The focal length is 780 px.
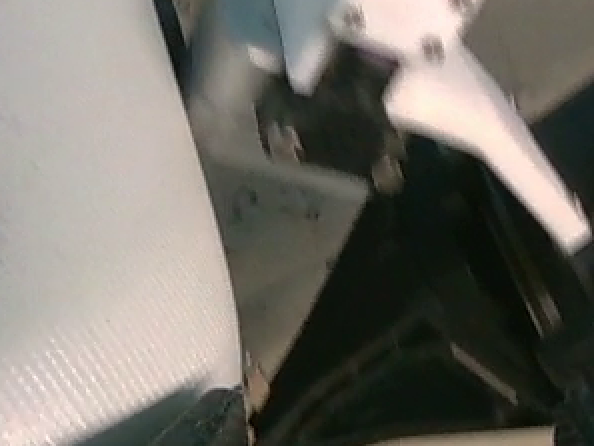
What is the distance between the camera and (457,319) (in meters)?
0.162

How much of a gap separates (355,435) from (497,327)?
6.2cm

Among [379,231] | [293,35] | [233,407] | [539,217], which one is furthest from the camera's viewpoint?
[379,231]

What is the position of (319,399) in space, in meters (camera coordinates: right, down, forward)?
(0.006, 0.043, 0.195)

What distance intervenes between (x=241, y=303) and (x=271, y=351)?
0.079 feet

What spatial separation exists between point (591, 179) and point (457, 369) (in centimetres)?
6.5

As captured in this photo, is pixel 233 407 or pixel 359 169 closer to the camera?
pixel 233 407

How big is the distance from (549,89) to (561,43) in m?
0.046

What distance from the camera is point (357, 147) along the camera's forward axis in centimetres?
13.3

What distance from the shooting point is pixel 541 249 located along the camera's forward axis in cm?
15.0

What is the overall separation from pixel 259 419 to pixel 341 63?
119mm

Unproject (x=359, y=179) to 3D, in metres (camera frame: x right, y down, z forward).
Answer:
(0.011, -0.008, 0.138)

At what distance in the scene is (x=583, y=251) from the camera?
15.3cm

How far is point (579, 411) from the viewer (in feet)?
0.273

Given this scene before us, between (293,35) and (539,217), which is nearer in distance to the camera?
(293,35)

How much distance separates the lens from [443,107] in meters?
0.131

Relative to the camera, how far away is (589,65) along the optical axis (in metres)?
0.472

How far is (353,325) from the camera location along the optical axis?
0.184 metres

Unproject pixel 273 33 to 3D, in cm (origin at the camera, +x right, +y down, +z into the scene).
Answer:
(-0.4, -3.2, 13.1)

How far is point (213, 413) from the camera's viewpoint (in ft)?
0.289

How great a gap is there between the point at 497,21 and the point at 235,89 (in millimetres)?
386

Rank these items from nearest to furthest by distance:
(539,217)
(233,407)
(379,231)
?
1. (233,407)
2. (539,217)
3. (379,231)
